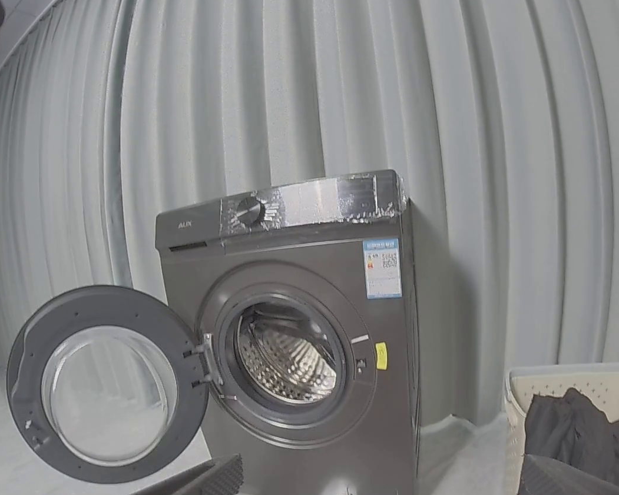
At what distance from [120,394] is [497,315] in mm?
1960

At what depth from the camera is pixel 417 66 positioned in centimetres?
92.5

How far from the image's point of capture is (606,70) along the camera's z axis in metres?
0.70

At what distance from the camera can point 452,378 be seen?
3.147 feet

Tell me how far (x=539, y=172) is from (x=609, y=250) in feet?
1.17

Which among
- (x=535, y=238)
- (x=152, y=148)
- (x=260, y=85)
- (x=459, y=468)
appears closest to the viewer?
(x=459, y=468)

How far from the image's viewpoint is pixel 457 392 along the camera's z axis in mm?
954

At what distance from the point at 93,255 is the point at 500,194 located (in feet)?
6.18

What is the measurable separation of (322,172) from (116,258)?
1.04 meters

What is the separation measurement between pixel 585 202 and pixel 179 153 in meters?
1.56

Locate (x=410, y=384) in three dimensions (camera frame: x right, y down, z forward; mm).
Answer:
(202, 281, 563)

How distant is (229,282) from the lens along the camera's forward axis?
69.9 cm

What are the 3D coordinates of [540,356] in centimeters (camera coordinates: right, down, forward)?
(76.5, 34.5, 79.1)

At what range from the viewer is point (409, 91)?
91.6 centimetres

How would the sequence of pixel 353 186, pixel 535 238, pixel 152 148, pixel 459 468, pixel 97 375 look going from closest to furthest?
pixel 353 186 < pixel 459 468 < pixel 535 238 < pixel 152 148 < pixel 97 375

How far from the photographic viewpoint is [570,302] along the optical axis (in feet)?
2.59

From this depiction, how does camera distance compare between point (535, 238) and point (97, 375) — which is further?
point (97, 375)

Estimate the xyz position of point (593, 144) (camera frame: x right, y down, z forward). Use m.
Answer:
(0.863, -0.378, 0.703)

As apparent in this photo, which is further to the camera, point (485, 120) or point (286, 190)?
point (485, 120)

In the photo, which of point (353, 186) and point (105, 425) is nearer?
point (353, 186)

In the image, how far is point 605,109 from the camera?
72.3 centimetres

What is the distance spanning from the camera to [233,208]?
2.222ft

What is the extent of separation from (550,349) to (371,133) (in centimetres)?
95.6
